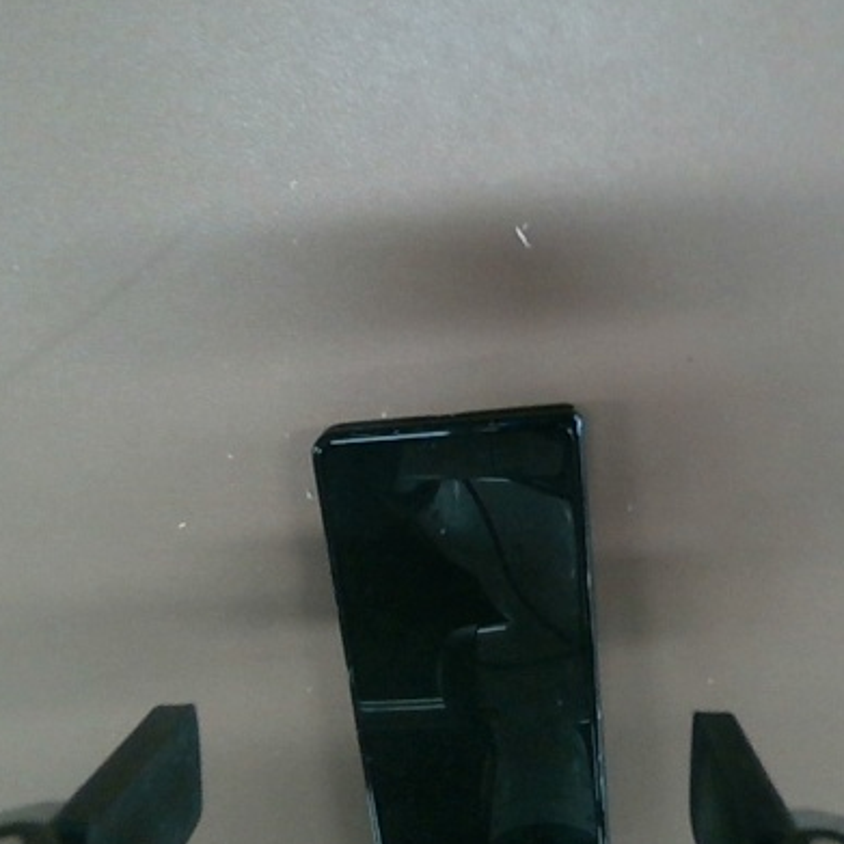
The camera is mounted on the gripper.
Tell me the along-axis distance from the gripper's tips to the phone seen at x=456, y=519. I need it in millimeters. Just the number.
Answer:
62
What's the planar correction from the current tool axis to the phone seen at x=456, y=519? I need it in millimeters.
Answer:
left: 2, then up: 28
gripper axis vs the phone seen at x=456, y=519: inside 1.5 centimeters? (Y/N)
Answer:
N
